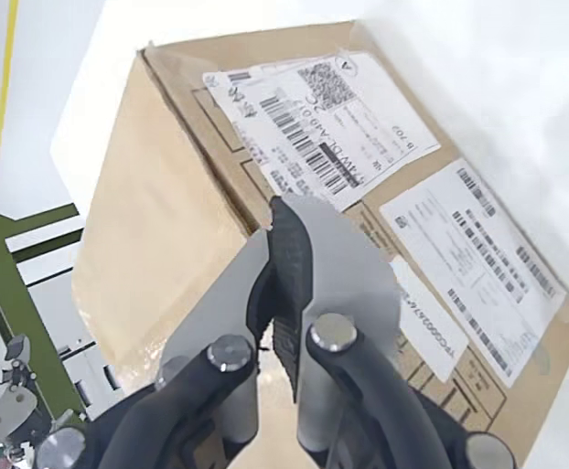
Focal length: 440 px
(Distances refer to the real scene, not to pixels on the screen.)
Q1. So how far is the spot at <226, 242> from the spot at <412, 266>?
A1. Approximately 9 cm.

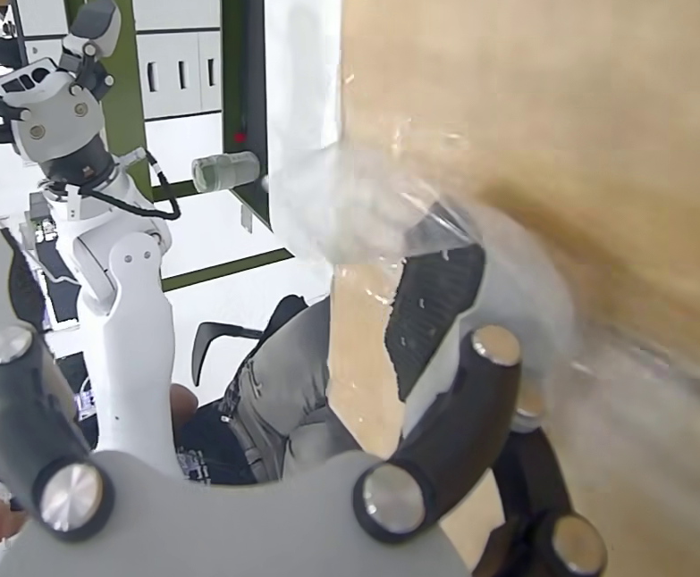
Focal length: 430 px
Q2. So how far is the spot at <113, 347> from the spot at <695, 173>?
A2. Approximately 43 cm.

